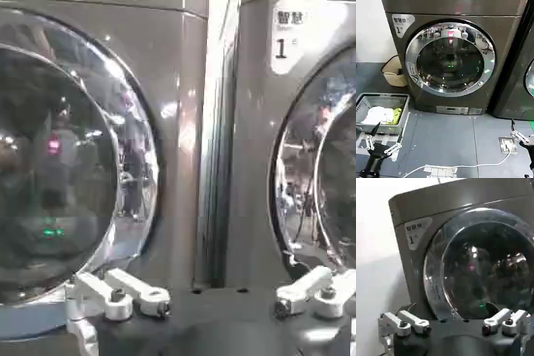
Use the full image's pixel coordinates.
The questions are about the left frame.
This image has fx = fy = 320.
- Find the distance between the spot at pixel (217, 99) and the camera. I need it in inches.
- 23.5 in.
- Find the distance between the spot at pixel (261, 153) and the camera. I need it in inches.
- 22.2 in.
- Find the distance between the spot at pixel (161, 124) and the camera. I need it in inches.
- 22.8 in.
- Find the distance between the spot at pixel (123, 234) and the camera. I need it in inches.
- 22.8 in.
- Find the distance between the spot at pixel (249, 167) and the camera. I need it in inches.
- 22.4 in.
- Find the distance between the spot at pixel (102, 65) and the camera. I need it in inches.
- 22.1 in.
